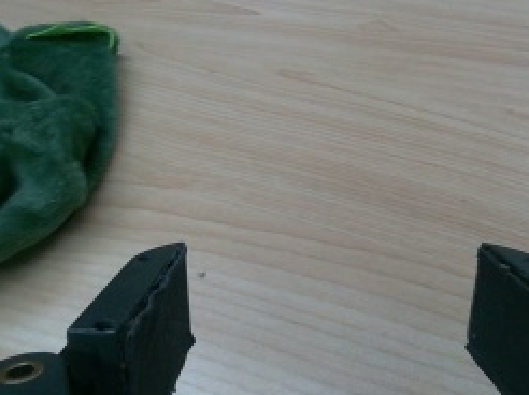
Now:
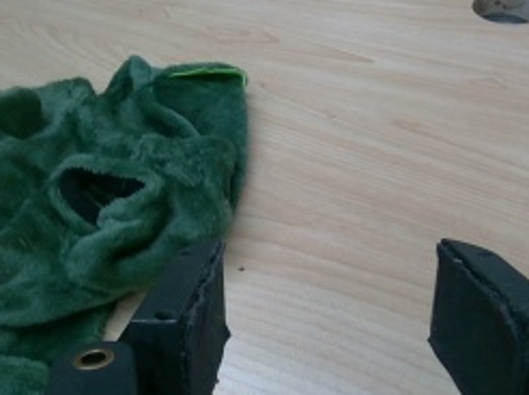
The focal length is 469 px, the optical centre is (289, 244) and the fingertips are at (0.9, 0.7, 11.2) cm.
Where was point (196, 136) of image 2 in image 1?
[49, 98]
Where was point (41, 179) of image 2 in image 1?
out of view
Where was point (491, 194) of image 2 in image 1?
[377, 136]
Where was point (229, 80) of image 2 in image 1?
[93, 39]
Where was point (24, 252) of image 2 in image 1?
out of view
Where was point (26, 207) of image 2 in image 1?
out of view
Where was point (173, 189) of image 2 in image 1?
[17, 157]
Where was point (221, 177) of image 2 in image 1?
[71, 138]
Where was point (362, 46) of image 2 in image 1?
out of view
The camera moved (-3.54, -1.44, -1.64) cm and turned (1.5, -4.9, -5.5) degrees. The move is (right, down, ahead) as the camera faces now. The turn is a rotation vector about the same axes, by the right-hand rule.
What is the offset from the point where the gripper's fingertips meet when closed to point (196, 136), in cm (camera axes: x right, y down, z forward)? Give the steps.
Same point in image 1: (49, 98)
Lens distortion: small
With the camera's turn undone = (49, 98) rotated by (-1.5, 4.9, 5.5) degrees = (113, 97)
Shift in x = 113 - 196 = -83 px
Pixels from centre = 113 - 289 = -176 px
Depth = (focal length * move right - pixels from centre * move ahead) / shift = (469 * (-3.54) - (-176) * (-1.64)) / (-83) = (-1660.26 - 288.64) / (-83) = -1948.9 / (-83) = 23.5 cm
Right of the camera = (x - centre x) * depth / focal length = (196 - 289) * 23.5 / 469 = -4.7 cm
Down from the camera = (y - centre y) * depth / focal length = (136 - 244) * 23.5 / 469 = -5.4 cm
Offset = (right, down, depth) - fingertips = (-4.7, -5.4, 23.5) - (0.9, 0.7, 11.2) = (-5.6, -6.1, 12.3) cm
If I closed now, would that point be between the fingertips? no
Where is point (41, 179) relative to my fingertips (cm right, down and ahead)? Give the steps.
Same point in image 1: out of view, so can't triangulate
Depth ~ 23.1 cm
Right of the camera = (x - centre x) * depth / focal length = (41 - 289) * 23.1 / 469 = -12.2 cm
Down from the camera = (y - centre y) * depth / focal length = (179 - 244) * 23.1 / 469 = -3.2 cm
Offset = (right, down, depth) - fingertips = (-12.2, -3.2, 23.1) - (0.9, 0.7, 11.2) = (-13.1, -3.9, 11.9) cm
If I closed now, would that point be between the fingertips? no
